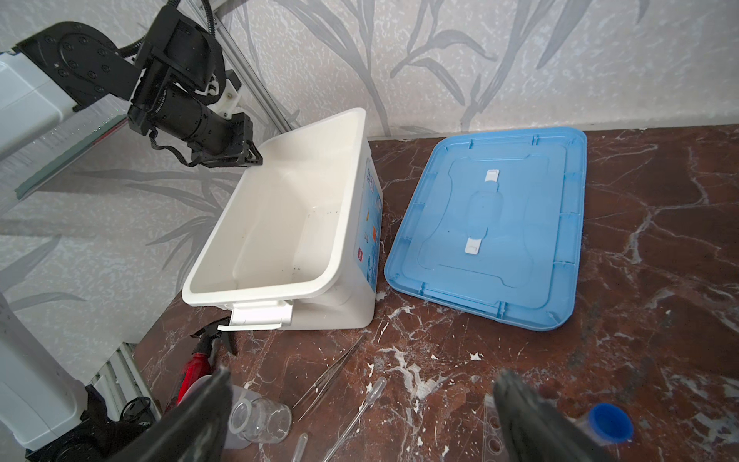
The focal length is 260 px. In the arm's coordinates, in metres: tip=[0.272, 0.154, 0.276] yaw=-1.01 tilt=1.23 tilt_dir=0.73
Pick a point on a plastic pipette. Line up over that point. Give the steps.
Plastic pipette: at (378, 387)
Where the gripper would land: (464, 445)
Offset right in the image ≈ -0.093 m
Offset up in the image ≈ 0.059 m
Image right, in the arm's axes = (cos(yaw), sin(yaw)) = (cos(-1.01), sin(-1.01)) = (0.532, -0.847)
Image up, in the arm's axes = (-sin(yaw), cos(yaw)) = (0.847, 0.532)
Move = offset right × image right + offset up × image up = -0.093 × (0.532, -0.847) + 0.059 × (0.847, 0.532) = (0.000, 0.110) m
Target = tip + move = (0.272, 0.154) + (0.000, 0.110) = (0.272, 0.264) m
Distance to move = √(0.000² + 0.110²) = 0.110 m
Lined up already (within 0.02 m)? 0.110 ≥ 0.02, so no
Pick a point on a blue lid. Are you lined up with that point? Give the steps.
Blue lid: at (486, 251)
Where the gripper would land: (464, 445)
Offset right in the image ≈ 0.087 m
Offset up in the image ≈ 0.210 m
Image right, in the arm's axes = (cos(yaw), sin(yaw)) = (cos(-1.01), sin(-1.01)) = (0.532, -0.847)
Image up, in the arm's axes = (-sin(yaw), cos(yaw)) = (0.847, 0.532)
Move = offset right × image right + offset up × image up = 0.087 × (0.532, -0.847) + 0.210 × (0.847, 0.532) = (0.224, 0.038) m
Target = tip + move = (0.272, 0.154) + (0.224, 0.038) = (0.496, 0.192) m
Distance to move = √(0.224² + 0.038²) = 0.227 m
Lined up (within 0.02 m)? 0.227 ≥ 0.02, so no
